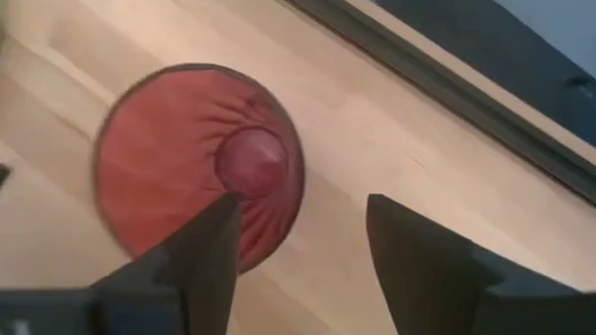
Operator: is the spot at pixel (283, 279) further away than 10 centimeters from cam
1) No
2) Yes
Robot: 2
Operator: is the spot at pixel (560, 14) further away than 53 centimeters from cam
1) Yes
2) No
Robot: 1
Operator: is the spot at pixel (60, 211) further away than 13 centimeters from cam
1) No
2) Yes
Robot: 2
Operator: is the spot at pixel (290, 334) further away than 20 centimeters from cam
1) Yes
2) No
Robot: 1
Operator: is the spot at pixel (247, 1) further away than 70 centimeters from cam
1) No
2) Yes
Robot: 1
Operator: is the spot at pixel (63, 68) further away than 10 centimeters from cam
1) Yes
2) No
Robot: 1
